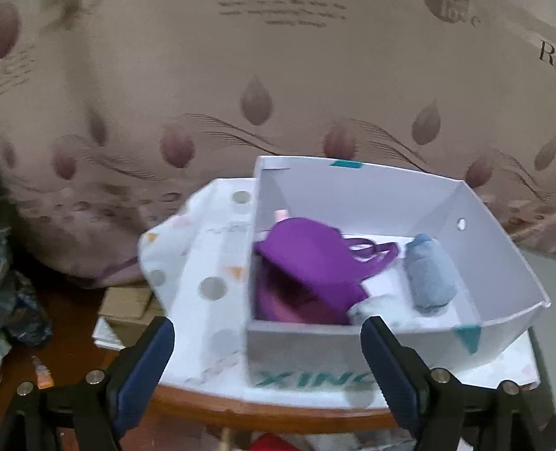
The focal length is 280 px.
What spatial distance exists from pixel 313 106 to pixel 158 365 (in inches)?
17.03

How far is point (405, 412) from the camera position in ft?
0.204

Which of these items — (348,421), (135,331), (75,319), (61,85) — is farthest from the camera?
(75,319)

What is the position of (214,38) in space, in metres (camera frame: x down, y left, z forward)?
(-0.289, 0.093, 0.343)

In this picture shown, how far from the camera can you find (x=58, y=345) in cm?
62.9

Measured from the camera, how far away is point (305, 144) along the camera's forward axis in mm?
479

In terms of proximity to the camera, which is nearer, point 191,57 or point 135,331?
point 191,57

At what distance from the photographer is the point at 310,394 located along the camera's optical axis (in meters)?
0.214

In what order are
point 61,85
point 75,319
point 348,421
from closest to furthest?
point 348,421 → point 61,85 → point 75,319

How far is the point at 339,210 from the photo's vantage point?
368mm

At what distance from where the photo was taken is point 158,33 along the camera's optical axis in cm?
32.5

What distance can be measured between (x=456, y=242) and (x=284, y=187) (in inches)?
10.45

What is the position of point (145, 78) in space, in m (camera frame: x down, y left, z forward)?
(-0.247, 0.215, 0.370)

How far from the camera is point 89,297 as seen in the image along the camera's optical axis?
2.630 ft

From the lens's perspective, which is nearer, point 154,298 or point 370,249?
point 370,249

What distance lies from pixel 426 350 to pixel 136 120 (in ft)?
1.673

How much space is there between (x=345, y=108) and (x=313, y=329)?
38.2 centimetres

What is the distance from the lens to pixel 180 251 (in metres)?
0.477

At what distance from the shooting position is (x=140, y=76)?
36.6cm

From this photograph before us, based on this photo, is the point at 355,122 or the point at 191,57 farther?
the point at 355,122

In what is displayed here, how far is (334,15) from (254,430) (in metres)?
0.514

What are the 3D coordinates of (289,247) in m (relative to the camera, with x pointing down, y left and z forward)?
(0.018, -0.010, 0.234)

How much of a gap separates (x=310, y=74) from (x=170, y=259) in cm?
39.9
